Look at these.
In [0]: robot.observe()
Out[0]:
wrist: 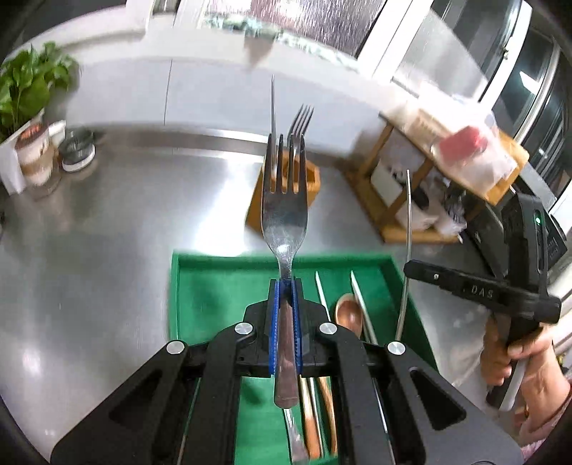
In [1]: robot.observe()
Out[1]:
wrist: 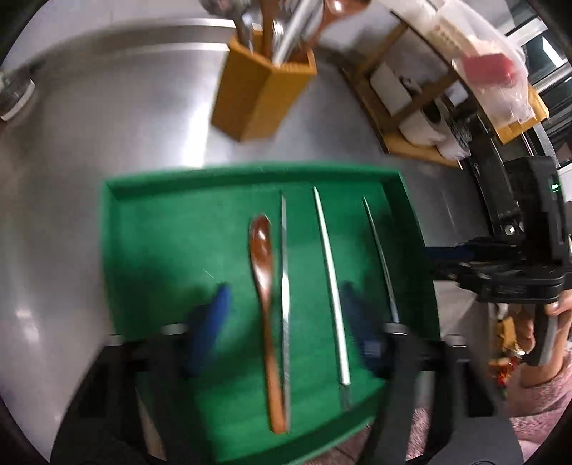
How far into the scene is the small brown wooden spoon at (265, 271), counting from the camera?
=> 17.3 cm
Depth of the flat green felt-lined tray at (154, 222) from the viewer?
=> 15.2 cm
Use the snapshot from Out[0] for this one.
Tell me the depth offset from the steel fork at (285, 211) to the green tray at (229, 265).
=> 11.1 cm
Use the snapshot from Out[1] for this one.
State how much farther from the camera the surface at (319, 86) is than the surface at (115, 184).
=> 19.3 cm
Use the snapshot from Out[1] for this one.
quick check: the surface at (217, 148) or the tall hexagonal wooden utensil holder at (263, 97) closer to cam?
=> The tall hexagonal wooden utensil holder at (263, 97)
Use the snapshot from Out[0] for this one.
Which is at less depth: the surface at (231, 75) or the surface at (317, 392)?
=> The surface at (317, 392)
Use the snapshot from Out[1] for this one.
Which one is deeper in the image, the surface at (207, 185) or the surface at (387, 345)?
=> The surface at (207, 185)
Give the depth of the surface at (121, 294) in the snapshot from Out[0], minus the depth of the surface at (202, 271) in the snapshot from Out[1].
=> 3.3 cm
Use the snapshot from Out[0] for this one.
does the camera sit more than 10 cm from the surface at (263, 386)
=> Yes
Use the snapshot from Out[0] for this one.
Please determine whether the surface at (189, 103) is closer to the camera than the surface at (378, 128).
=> Yes
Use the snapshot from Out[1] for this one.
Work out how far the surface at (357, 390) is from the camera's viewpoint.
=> 18.0 cm
